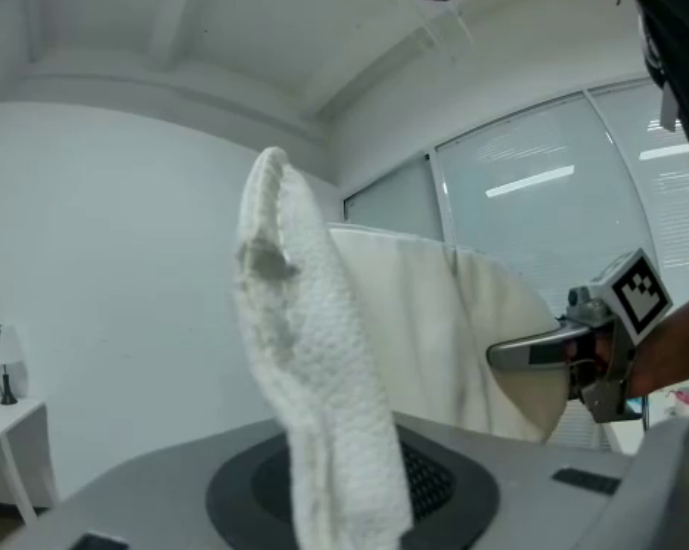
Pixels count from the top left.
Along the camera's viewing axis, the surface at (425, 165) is 1.5 m out.
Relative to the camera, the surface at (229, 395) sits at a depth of 1.2 m.
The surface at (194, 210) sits 1.3 m from the camera.
